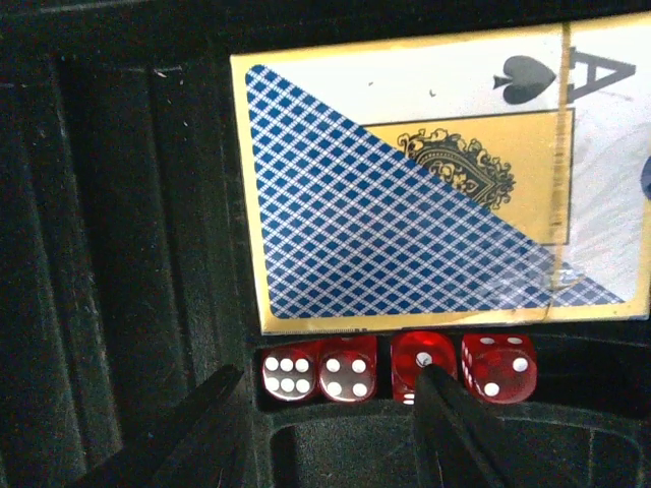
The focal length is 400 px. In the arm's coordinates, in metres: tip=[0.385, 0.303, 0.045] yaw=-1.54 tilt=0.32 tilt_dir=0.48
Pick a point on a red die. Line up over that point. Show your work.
Red die: at (498, 361)
Spot straight below the gripper: (337, 360)
Offset right in the image ≈ 0.042 m
Offset up in the image ≈ 0.002 m
Image right, in the arm's axes = (cos(yaw), sin(yaw)) = (cos(-1.54), sin(-1.54)) = (0.031, -1.000)
Image up, in the arm's axes = (-sin(yaw), cos(yaw)) = (1.000, 0.031)
Move = offset right × image right + offset up × image up = 0.042 × (0.031, -1.000) + 0.002 × (1.000, 0.031) = (0.003, -0.042) m
New position = tip + move = (0.385, 0.303) + (0.003, -0.042) = (0.388, 0.261) m
Distance to move = √(0.003² + (-0.042)²) = 0.042 m
Lined up already (within 0.02 m)? 0.042 ≥ 0.02, so no
